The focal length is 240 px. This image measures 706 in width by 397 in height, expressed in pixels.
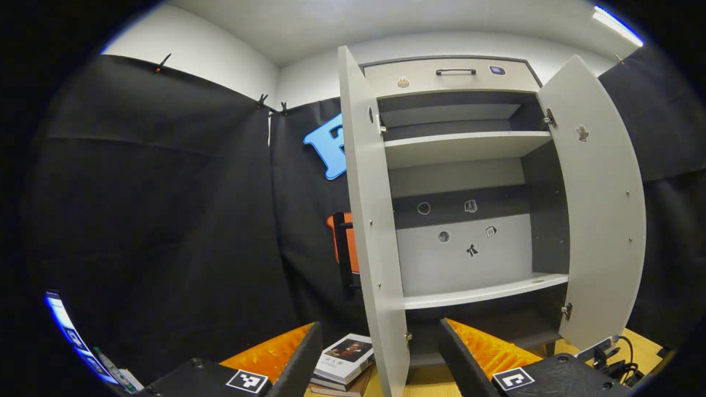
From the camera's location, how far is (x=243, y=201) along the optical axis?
3.145 feet

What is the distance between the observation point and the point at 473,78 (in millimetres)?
548

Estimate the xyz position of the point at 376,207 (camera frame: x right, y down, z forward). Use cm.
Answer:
(3.8, 1.7, 38.2)

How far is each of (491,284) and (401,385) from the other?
555mm

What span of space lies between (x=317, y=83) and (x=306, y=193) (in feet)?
3.870

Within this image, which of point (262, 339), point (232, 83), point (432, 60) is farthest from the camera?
point (232, 83)

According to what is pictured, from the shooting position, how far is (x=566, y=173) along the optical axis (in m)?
0.421

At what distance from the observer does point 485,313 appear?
62.5 cm

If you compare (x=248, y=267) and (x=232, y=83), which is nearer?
(x=248, y=267)

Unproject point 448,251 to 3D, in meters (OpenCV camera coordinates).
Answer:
(0.335, 0.207, 0.745)

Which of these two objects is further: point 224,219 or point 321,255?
point 321,255

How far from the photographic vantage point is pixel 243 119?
101.3cm

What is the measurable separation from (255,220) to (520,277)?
1.134 metres

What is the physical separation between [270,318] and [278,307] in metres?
0.074

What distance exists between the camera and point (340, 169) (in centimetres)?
116.0

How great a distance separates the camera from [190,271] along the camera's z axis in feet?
2.210

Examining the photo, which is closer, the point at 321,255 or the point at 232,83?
the point at 321,255

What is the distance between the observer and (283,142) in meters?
1.198

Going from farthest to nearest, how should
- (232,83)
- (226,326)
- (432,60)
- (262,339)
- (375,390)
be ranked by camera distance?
(232,83)
(262,339)
(226,326)
(432,60)
(375,390)

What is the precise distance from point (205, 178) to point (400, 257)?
0.848 metres

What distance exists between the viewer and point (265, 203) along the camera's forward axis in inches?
41.36

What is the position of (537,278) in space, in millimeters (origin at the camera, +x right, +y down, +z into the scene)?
(538, 253, 485)

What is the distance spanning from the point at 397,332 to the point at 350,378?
297 mm
